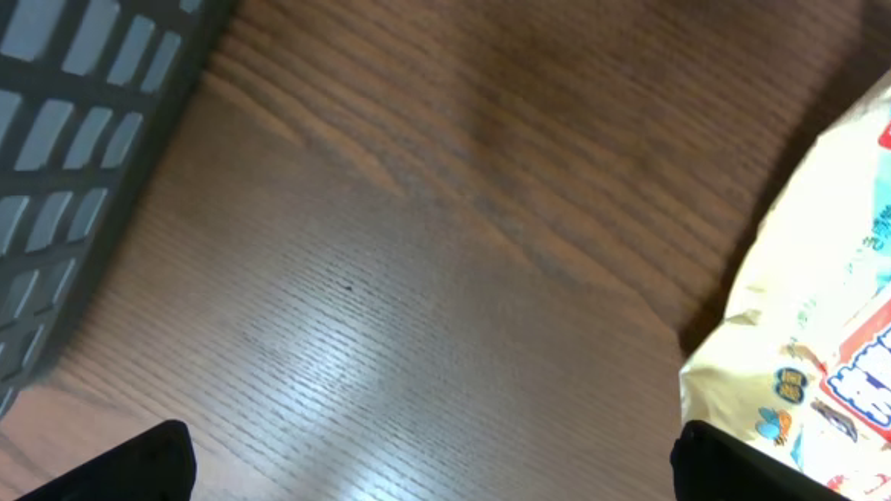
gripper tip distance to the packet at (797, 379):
20.7 centimeters
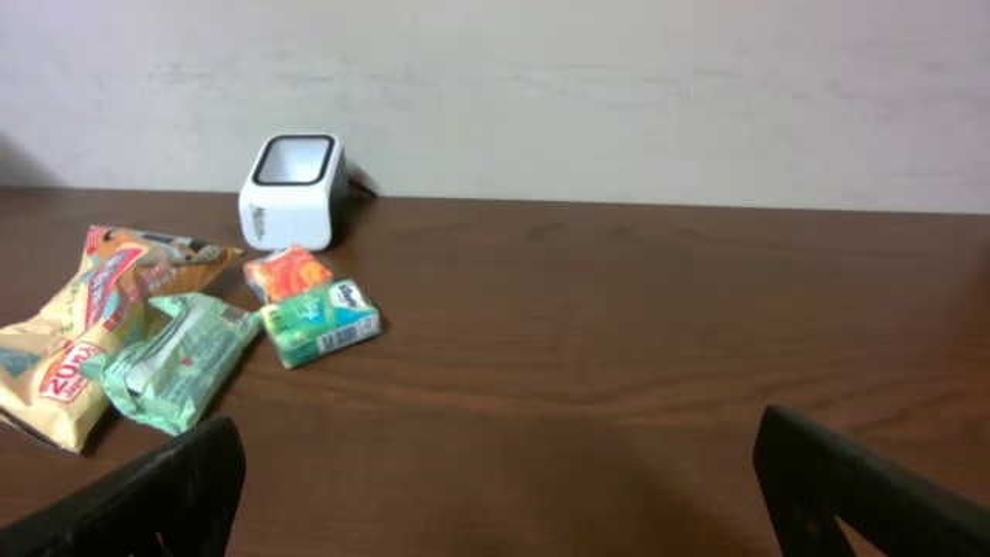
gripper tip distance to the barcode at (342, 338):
28.7 centimeters
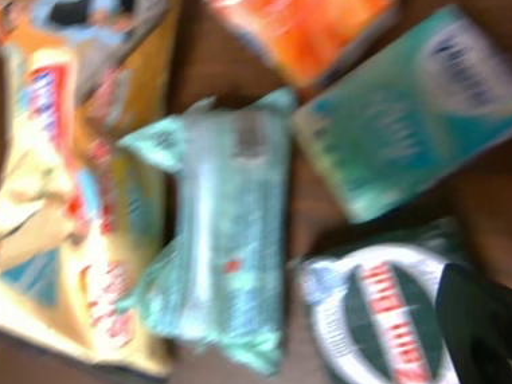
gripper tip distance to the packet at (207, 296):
8.3 centimeters
